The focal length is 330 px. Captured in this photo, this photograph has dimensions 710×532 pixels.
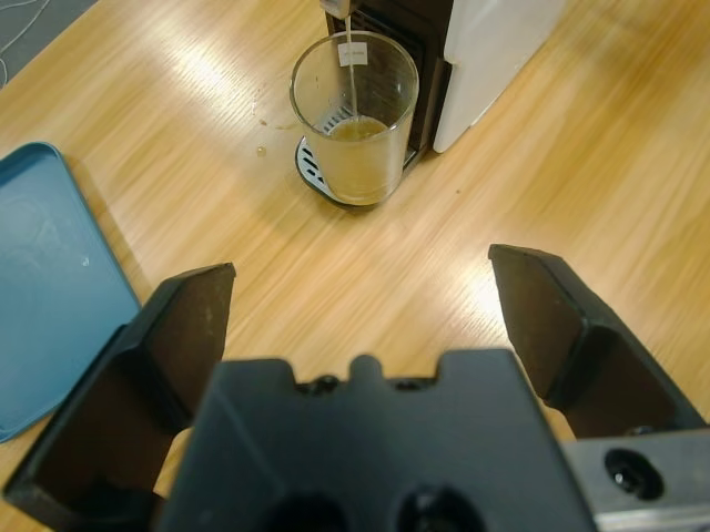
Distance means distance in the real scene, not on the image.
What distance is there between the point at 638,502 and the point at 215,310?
4.26 inches

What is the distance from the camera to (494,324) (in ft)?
0.849

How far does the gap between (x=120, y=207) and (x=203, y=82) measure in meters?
0.144

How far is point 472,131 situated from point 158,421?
0.313 meters

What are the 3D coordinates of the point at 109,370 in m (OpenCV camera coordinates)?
(-0.053, 0.017, 0.068)

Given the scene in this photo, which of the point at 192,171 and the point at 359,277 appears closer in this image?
the point at 359,277

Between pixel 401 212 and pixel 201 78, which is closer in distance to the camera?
pixel 401 212

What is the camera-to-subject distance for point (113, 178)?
11.82 inches

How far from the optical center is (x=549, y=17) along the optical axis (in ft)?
0.858

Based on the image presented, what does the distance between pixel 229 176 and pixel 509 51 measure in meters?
0.246

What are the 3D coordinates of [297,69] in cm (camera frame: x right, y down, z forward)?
(-3.7, -12.4, 18.7)

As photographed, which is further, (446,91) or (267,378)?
(446,91)

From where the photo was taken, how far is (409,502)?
41 millimetres

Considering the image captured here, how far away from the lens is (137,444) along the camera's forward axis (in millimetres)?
74

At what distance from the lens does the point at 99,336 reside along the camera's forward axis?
0.882 ft

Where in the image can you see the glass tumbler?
(353, 116)

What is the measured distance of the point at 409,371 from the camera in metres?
0.254

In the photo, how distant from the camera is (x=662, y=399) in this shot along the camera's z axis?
60 millimetres
